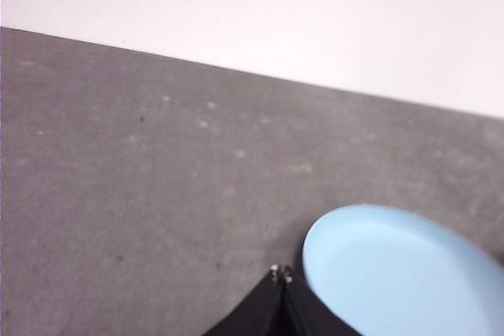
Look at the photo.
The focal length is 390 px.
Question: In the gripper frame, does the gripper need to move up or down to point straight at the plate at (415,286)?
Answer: down

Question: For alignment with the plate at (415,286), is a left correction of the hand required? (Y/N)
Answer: N

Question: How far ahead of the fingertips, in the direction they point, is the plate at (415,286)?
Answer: 18.3 cm

